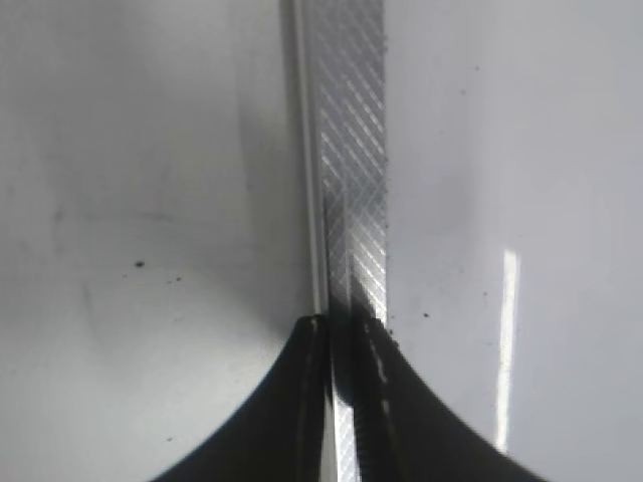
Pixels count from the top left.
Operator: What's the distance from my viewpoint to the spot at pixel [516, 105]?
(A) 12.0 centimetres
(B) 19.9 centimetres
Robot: A
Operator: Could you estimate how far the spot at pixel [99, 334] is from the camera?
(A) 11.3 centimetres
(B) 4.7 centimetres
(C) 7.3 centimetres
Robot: A
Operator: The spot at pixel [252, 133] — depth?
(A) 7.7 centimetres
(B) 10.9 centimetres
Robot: B
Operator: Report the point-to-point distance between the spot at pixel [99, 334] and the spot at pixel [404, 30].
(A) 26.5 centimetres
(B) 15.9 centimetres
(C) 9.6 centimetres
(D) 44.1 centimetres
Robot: C
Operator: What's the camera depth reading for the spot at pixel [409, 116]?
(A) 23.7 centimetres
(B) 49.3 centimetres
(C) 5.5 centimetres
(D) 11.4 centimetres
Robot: D
